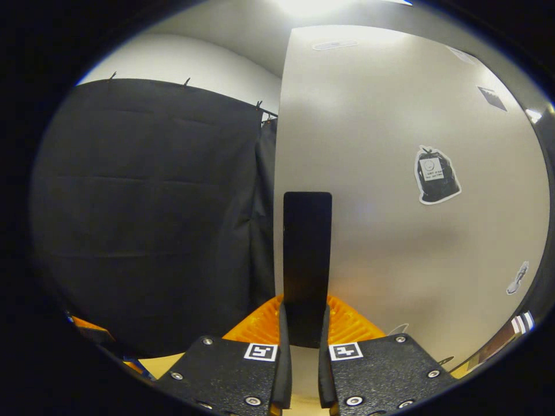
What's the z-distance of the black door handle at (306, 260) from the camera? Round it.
Around 0.12 m.

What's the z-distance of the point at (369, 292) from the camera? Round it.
Around 0.13 m.

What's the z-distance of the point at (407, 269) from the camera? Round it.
Around 0.11 m.

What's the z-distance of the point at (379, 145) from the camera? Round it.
Around 0.13 m.

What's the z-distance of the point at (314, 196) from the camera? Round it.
Around 0.12 m.

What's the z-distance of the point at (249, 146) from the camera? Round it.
Around 0.65 m.

